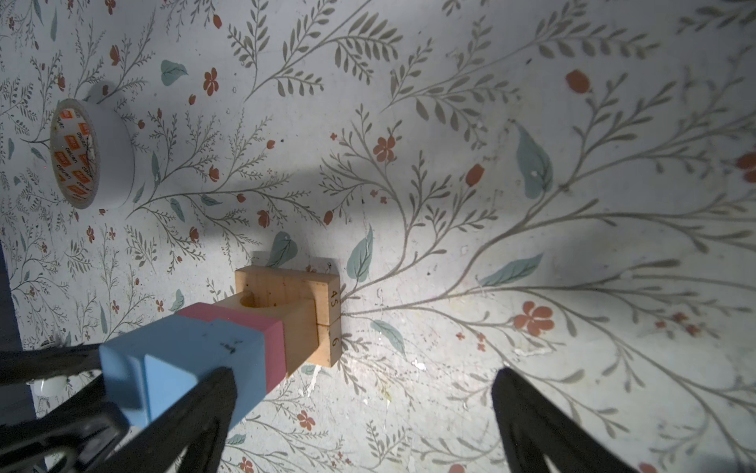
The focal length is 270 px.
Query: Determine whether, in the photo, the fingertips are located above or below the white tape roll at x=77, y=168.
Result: In the photo, the fingertips are below the white tape roll at x=77, y=168.
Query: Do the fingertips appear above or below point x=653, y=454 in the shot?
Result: In the shot, the fingertips are above point x=653, y=454.
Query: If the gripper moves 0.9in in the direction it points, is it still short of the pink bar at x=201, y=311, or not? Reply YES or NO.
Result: YES
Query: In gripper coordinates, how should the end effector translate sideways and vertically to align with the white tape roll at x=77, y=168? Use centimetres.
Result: It's 28.6cm left and 2.0cm up.
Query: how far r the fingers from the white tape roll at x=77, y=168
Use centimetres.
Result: Something like 35.3cm.
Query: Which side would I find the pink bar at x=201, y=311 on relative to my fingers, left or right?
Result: The answer is left.
